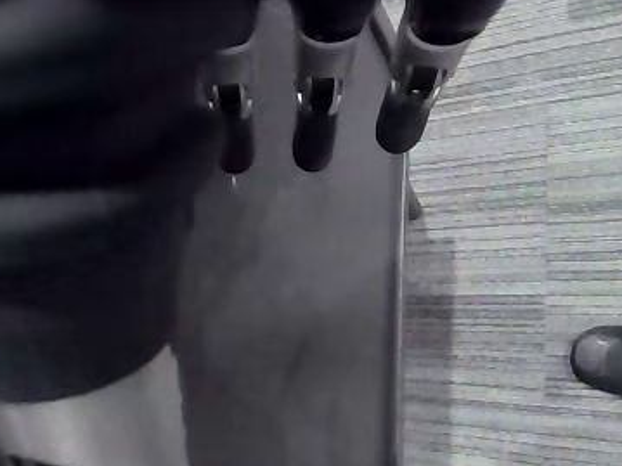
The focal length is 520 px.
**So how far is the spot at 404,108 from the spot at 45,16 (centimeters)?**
Approximately 11.6 centimetres.

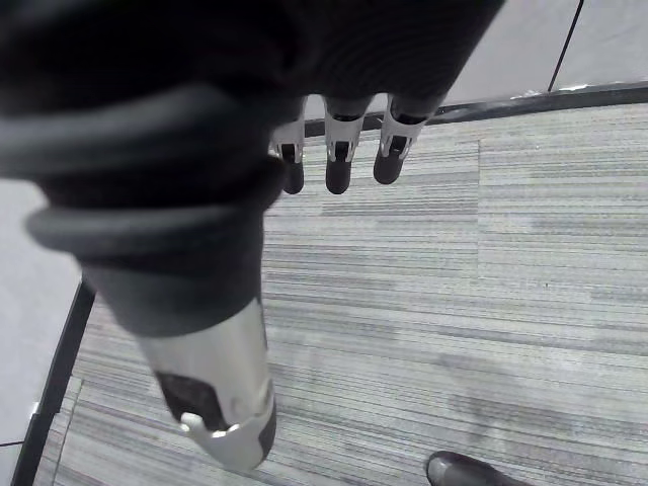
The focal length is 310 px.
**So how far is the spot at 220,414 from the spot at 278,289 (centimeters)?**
Approximately 65.7 centimetres.

